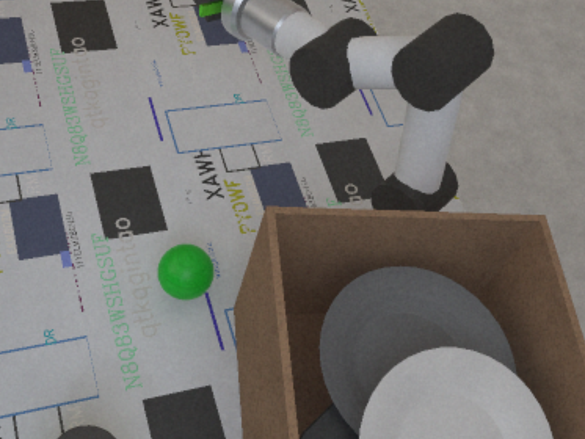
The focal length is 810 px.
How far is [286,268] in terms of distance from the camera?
0.89 m

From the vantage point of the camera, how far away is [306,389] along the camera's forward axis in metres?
0.93

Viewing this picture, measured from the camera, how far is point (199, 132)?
1108mm

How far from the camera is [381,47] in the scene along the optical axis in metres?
0.82

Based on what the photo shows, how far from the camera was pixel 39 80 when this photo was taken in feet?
3.61

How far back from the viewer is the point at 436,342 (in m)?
0.83

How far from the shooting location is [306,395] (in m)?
0.92

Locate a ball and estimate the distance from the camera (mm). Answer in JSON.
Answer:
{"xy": [185, 272], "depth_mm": 913}
